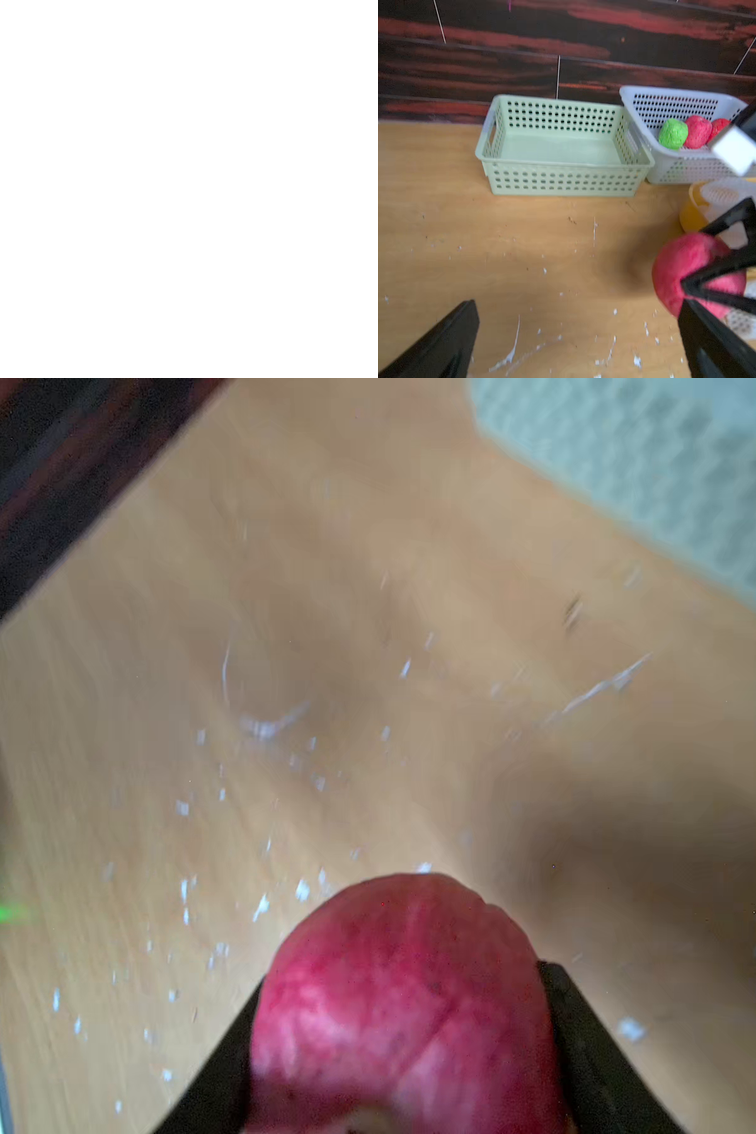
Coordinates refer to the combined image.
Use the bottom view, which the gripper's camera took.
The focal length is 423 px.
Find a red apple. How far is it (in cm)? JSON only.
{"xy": [401, 999], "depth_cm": 6.4}
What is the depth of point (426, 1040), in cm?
6.2
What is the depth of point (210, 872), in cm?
25.6
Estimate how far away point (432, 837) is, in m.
0.216
